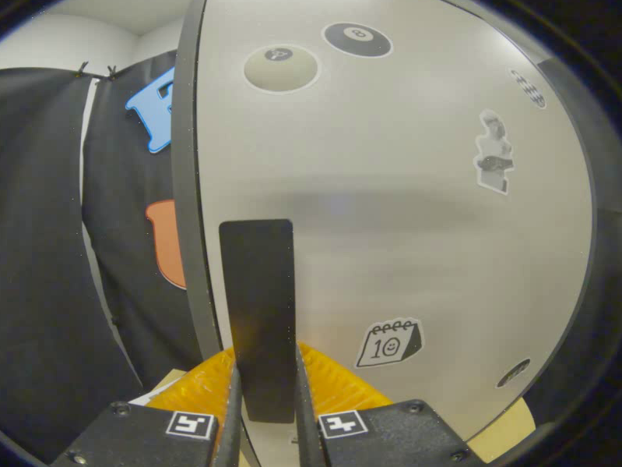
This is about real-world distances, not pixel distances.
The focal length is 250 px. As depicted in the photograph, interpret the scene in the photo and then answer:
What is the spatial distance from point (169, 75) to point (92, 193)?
58.7 cm

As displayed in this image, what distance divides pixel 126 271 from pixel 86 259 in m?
0.173

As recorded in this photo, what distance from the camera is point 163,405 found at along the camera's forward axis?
0.201ft

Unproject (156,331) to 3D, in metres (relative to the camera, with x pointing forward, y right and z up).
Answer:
(0.703, -0.535, -0.402)

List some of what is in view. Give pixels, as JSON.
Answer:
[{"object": "shoe cabinet door", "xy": [395, 215]}, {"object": "flat dark handle", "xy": [258, 308]}]

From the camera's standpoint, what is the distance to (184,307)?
69.4cm

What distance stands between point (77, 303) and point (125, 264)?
10.21 inches

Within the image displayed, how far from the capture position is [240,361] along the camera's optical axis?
4.31 inches

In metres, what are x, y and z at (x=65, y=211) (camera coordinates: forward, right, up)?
(0.530, -0.808, 0.107)

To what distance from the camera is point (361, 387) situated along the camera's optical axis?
0.287ft

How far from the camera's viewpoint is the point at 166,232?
66.8cm

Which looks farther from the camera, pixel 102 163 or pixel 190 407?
pixel 102 163

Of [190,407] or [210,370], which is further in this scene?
[210,370]

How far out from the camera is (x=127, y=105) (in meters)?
0.627

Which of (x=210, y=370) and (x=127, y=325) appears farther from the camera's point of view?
(x=127, y=325)

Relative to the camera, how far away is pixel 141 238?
0.672 metres

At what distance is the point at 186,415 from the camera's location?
2.08 inches

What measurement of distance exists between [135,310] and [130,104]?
895mm
